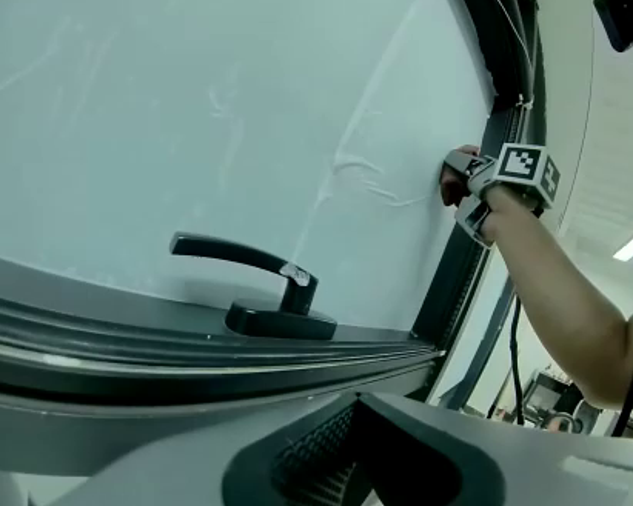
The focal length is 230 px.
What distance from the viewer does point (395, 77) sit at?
27.8 centimetres

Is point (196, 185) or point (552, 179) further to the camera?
point (552, 179)

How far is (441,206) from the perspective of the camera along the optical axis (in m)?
0.448

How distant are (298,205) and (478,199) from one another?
0.881ft

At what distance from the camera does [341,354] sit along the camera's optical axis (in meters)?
0.236

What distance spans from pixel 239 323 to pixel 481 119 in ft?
2.361

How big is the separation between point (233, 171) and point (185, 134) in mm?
49

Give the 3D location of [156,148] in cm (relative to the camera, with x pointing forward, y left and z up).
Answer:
(15.7, 12.1, 8.0)

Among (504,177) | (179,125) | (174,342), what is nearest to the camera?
(174,342)

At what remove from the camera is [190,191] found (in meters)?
0.180

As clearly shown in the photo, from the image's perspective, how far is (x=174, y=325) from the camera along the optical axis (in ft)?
0.492

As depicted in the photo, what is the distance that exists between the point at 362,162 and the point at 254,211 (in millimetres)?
151

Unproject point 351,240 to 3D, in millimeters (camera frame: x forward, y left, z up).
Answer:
(306, -46, 17)

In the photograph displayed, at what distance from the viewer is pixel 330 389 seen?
0.233 meters

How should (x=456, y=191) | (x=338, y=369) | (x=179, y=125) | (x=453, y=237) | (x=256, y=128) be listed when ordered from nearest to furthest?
(x=179, y=125)
(x=256, y=128)
(x=338, y=369)
(x=456, y=191)
(x=453, y=237)

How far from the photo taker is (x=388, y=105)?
285 millimetres

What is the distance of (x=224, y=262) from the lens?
211 millimetres

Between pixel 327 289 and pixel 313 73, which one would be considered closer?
pixel 313 73

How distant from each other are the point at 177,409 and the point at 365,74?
14.91 inches

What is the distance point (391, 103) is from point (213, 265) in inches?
11.88

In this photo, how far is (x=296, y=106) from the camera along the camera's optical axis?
0.214 metres

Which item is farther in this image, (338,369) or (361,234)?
(361,234)

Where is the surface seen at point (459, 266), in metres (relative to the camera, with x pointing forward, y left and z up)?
(0.478, -0.333, -0.026)
